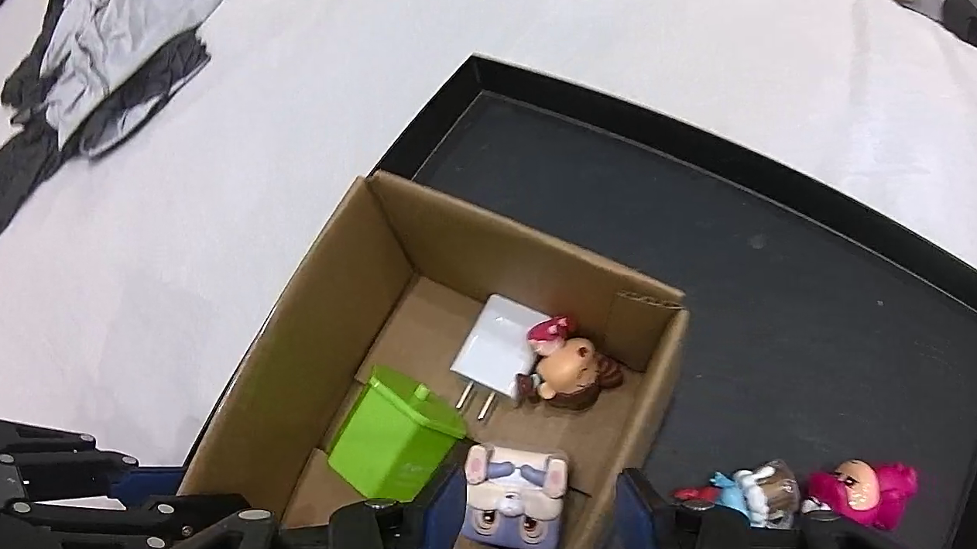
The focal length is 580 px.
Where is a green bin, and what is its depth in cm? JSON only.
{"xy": [396, 435], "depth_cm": 25.1}
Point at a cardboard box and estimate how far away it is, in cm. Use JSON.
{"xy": [405, 263], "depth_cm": 31.4}
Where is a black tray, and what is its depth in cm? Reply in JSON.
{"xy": [839, 337], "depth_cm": 30.6}
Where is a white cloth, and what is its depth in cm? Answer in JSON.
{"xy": [121, 299], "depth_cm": 36.7}
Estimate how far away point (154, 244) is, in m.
0.380
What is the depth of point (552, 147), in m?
0.364
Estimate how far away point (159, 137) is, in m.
0.425
